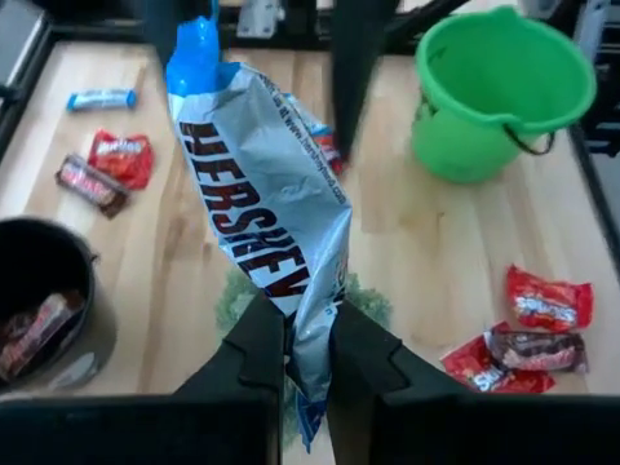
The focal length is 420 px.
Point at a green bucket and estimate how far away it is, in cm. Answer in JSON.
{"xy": [508, 75], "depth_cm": 47.6}
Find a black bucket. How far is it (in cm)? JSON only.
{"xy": [20, 260], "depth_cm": 38.5}
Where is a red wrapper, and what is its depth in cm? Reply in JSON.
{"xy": [550, 304], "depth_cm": 41.8}
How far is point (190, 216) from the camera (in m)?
0.484
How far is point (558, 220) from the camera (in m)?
0.478
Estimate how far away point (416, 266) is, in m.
0.453
